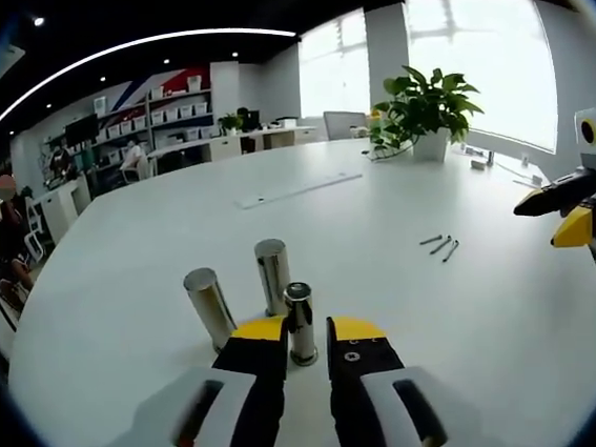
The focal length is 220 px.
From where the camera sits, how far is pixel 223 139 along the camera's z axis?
2.620m

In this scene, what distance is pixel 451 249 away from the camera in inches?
8.33

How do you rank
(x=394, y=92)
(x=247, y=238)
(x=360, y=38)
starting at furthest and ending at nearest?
(x=360, y=38), (x=394, y=92), (x=247, y=238)

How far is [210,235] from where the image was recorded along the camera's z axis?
0.934ft

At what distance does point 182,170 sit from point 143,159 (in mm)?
3279

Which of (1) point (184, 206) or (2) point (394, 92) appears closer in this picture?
(1) point (184, 206)

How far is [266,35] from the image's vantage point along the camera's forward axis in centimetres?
370.3

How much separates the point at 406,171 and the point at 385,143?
0.146 meters

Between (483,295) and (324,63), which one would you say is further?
(324,63)

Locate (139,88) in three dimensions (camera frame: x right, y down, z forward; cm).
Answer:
(-372.9, -309.6, 346.9)

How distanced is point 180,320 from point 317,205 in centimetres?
26.3

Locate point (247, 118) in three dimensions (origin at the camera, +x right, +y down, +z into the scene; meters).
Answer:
(-0.866, -1.784, 3.425)

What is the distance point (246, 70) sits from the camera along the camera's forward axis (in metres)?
4.771

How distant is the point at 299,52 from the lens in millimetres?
3618

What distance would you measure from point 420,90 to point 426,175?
0.394 metres

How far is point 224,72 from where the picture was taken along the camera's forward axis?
170.33 inches

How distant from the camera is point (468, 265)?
185mm

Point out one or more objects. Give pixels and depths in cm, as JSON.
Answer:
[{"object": "shorter pin", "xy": [300, 306], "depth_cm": 10.0}]
